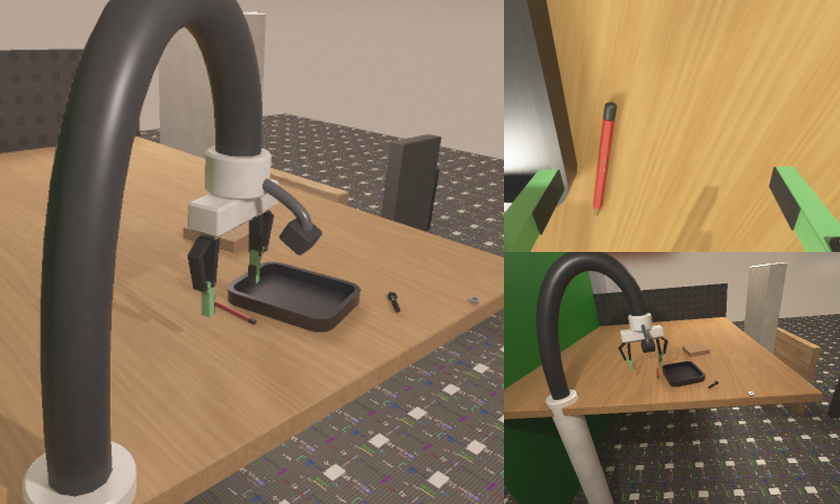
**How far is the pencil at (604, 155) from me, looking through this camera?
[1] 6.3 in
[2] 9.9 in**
[1]

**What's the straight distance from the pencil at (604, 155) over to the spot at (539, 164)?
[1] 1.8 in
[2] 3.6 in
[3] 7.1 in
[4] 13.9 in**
[1]

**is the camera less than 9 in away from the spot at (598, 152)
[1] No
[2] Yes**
[2]

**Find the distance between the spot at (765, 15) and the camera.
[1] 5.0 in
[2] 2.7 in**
[1]

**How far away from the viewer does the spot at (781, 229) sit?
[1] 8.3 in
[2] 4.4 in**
[1]

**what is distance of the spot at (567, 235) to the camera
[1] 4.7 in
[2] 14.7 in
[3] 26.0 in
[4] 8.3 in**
[4]

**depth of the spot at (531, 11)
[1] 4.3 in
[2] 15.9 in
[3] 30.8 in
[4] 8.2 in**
[1]

